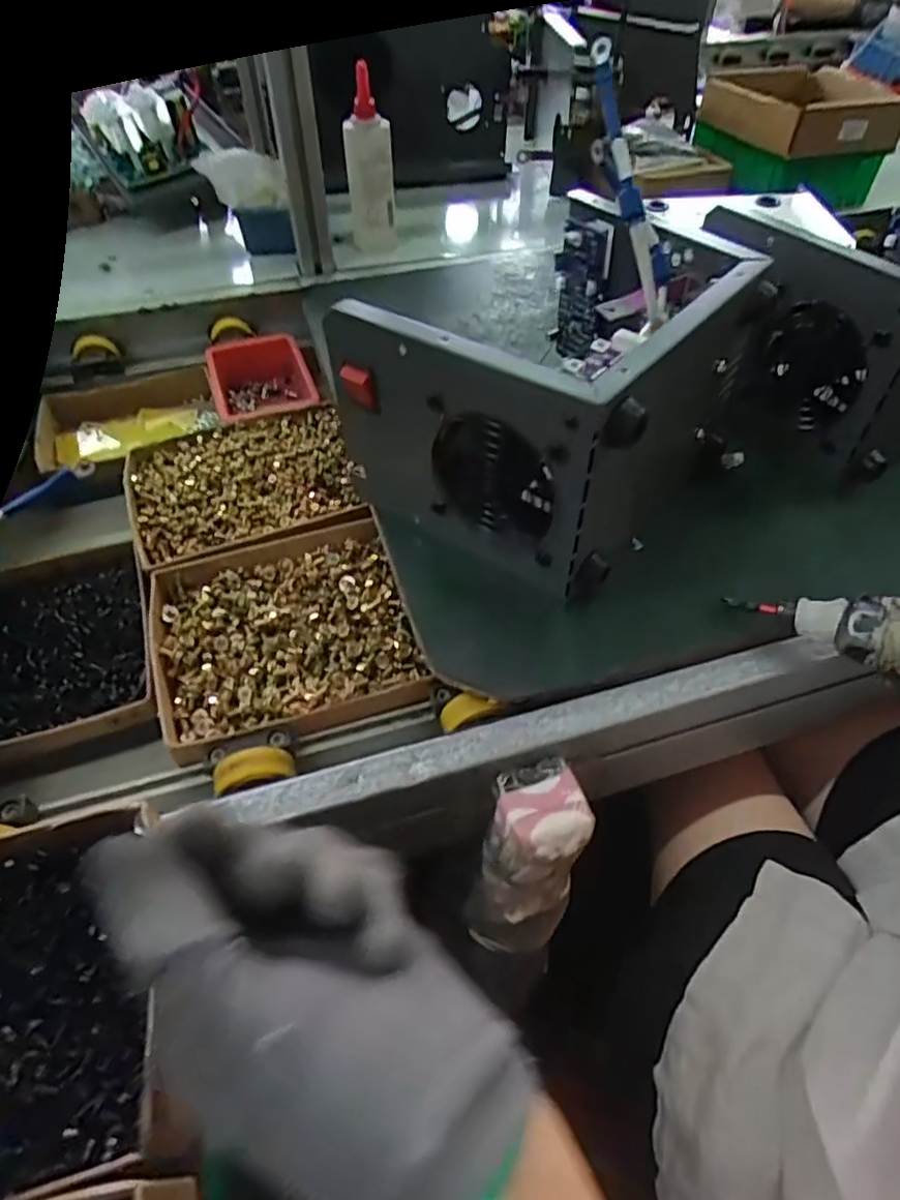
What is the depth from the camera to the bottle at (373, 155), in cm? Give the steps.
Edge pixels: (359, 59), (378, 252)
Real span parallel to the image plane ≈ 21.3 cm
Span in pixels = √((378 − 359)² + (252 − 59)²) = 194 px
Focal length ≈ 650 px
Depth = focal length × real span / span in pixels = 650 × 21.3 / 194 = 71.4 cm
